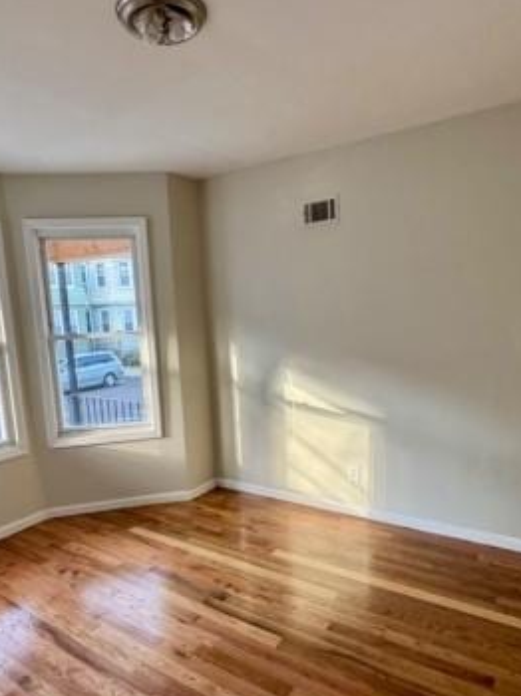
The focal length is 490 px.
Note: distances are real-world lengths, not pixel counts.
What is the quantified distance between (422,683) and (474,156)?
8.45 feet

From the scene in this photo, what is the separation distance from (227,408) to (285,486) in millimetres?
768

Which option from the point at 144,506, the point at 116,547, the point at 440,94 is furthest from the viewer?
the point at 144,506

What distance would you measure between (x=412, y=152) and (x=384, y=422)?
63.7 inches

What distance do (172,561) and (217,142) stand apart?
2495 millimetres

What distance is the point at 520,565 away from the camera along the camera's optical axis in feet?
8.58

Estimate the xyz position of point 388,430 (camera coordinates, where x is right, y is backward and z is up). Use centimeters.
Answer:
(83, -315, -56)

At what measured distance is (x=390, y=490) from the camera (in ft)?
10.4

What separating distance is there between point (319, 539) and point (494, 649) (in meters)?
1.20

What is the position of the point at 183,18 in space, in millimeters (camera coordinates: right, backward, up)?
(-251, -1693, 1047)

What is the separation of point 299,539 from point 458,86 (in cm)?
259

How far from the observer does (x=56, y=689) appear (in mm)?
1806

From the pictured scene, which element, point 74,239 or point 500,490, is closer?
point 500,490

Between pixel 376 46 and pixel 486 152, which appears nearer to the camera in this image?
pixel 376 46

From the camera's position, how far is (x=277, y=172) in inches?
137

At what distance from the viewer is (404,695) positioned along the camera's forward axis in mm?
1749

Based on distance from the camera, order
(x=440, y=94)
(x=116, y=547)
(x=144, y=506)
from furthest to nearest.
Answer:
1. (x=144, y=506)
2. (x=116, y=547)
3. (x=440, y=94)

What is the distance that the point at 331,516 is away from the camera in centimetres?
337

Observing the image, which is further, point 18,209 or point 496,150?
point 18,209

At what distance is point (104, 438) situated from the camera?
356cm

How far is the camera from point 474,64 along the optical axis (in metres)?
2.20

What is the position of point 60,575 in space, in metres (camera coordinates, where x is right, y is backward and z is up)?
(-1.16, -2.67, -1.33)

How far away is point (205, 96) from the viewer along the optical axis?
2.33 meters
